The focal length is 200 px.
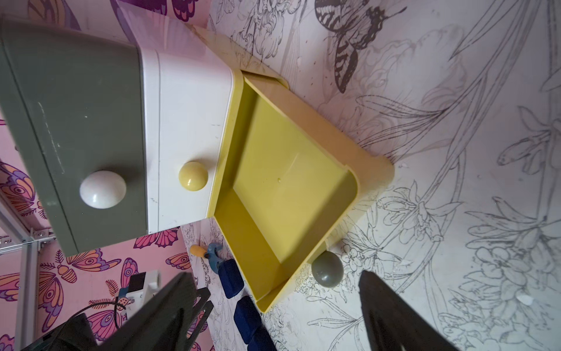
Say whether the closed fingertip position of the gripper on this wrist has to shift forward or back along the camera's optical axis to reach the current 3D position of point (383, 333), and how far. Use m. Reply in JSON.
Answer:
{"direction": "back", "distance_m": 0.017}

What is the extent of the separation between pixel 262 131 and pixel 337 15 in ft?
0.459

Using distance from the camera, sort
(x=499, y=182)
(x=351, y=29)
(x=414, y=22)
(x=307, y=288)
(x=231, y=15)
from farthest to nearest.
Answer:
(x=231, y=15), (x=307, y=288), (x=351, y=29), (x=414, y=22), (x=499, y=182)

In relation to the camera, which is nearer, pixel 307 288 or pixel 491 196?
pixel 491 196

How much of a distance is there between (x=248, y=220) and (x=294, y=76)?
19.9cm

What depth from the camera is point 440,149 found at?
0.438ft

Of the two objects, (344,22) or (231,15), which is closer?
(344,22)

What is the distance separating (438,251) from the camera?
0.461 feet

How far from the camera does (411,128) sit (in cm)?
14.4

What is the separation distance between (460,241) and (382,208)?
0.051m

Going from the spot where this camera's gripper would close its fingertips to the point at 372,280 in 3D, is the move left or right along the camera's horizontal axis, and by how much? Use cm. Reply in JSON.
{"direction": "right", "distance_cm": 4.1}

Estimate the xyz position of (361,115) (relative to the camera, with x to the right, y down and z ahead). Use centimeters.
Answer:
(7.5, -4.6, 17.1)

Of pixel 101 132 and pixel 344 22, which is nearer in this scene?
pixel 101 132

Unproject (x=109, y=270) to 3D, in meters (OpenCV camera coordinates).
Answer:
(-0.545, 0.301, 0.646)

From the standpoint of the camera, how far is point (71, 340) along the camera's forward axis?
10.03 inches

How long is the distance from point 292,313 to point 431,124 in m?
0.269

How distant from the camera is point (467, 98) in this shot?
0.397 ft

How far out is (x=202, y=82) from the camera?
6.46 inches

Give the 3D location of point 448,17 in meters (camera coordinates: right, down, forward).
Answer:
(0.108, -0.090, 0.123)

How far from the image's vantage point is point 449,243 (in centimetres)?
13.5

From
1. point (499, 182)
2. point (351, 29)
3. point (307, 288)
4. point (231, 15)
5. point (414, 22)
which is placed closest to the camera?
point (499, 182)

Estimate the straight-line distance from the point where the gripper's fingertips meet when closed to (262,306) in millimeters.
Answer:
158

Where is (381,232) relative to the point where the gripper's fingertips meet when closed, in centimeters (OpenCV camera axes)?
(9.0, -0.3, 7.4)

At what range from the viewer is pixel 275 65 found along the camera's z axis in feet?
0.809

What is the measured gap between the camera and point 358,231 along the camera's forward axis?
7.33 inches

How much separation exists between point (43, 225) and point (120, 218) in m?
0.705

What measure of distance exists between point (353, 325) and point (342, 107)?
20.4 centimetres
